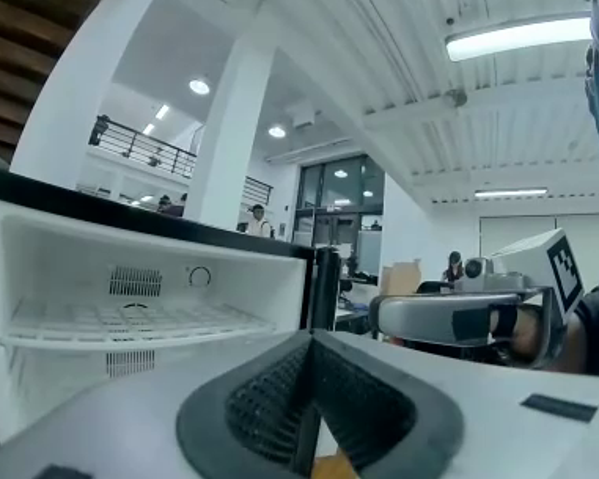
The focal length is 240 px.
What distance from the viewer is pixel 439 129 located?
2513mm

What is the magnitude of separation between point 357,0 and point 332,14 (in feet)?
0.761

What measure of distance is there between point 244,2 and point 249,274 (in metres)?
1.834

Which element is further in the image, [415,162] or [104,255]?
[415,162]

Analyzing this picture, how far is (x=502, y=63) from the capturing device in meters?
1.314

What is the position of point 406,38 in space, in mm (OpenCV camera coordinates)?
(842, -1572, 1392)

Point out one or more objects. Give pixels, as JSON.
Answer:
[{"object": "shelf", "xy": [121, 319]}]

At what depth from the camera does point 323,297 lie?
15.28 inches

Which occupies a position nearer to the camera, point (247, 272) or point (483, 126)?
point (247, 272)

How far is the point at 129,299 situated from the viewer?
1.193 feet

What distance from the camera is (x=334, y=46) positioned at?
5.338 ft

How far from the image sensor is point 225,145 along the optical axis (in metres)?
1.164

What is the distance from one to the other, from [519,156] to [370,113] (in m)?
2.436

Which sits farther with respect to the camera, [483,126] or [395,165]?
[395,165]

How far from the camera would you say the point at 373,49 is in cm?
159.3

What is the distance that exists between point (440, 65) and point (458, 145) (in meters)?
1.564

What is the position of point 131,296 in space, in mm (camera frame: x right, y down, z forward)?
(-293, 103, 366)

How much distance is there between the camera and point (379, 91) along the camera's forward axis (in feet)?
7.039
